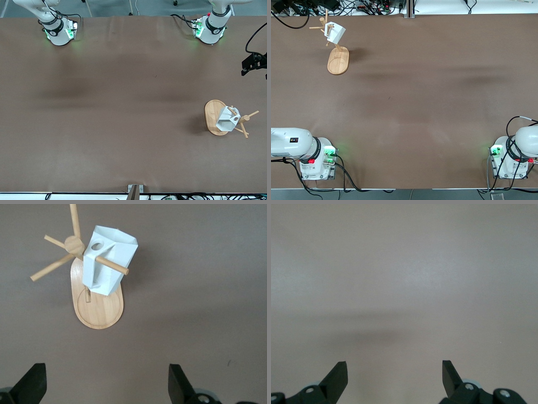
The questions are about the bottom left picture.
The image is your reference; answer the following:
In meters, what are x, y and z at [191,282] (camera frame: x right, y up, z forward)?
(0.165, 0.062, 0.604)

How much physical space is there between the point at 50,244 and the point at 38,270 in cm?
7.8

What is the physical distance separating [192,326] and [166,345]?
0.094 meters

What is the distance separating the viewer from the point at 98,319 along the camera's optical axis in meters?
0.581

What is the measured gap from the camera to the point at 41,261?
21.85 inches

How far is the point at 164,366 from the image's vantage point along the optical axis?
62.6 cm

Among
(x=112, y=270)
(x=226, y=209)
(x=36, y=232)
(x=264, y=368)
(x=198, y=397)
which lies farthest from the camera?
(x=264, y=368)

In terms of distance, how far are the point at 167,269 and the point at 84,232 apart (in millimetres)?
253

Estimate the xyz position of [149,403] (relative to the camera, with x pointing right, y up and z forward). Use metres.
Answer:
(0.046, -0.298, 0.636)

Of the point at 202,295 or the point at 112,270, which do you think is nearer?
the point at 112,270

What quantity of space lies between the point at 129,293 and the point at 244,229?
0.372 m

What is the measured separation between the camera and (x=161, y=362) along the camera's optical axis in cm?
62.3

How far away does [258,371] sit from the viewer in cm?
65.6

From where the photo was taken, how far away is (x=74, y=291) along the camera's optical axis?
1.849ft

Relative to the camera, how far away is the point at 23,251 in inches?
21.54

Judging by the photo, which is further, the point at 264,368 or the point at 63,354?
the point at 264,368

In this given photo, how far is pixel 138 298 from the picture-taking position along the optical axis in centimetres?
59.4

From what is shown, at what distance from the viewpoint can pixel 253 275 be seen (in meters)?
0.619

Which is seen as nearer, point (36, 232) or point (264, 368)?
point (36, 232)

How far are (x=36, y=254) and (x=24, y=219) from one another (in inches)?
3.92

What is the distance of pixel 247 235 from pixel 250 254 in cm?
5.4

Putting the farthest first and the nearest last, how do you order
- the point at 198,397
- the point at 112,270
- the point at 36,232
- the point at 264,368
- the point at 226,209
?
the point at 264,368, the point at 226,209, the point at 36,232, the point at 112,270, the point at 198,397

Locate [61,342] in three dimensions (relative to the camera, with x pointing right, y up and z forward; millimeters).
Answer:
(-205, -109, 587)
